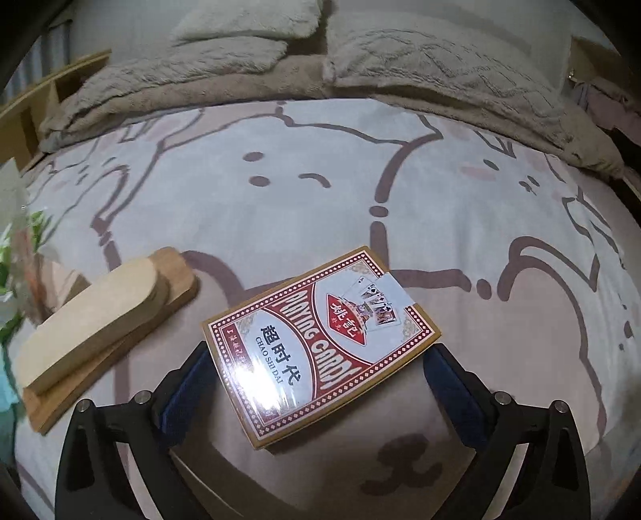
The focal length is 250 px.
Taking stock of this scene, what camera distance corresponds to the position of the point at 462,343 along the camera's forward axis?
0.335ft

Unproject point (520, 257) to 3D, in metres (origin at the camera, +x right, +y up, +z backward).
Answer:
(0.144, 0.013, -0.138)

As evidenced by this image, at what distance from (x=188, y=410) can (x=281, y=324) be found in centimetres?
5.1

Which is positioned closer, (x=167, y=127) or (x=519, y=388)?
(x=519, y=388)

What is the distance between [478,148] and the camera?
0.245 meters

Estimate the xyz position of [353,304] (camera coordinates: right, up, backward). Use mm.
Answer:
(12, -11, -97)

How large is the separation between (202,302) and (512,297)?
0.175 m

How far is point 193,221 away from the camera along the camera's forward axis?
144mm

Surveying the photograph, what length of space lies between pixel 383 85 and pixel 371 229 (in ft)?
1.266

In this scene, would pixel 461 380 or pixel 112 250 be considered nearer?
pixel 461 380

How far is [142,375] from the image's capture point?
3.35 inches

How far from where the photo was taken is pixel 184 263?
116mm

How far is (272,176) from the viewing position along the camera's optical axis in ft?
0.576

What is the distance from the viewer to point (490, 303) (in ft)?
0.378

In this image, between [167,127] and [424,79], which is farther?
[424,79]

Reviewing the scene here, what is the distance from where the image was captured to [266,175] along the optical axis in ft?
0.580

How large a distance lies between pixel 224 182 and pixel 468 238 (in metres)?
0.182

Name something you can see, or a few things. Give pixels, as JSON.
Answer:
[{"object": "wooden brush", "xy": [92, 320]}]
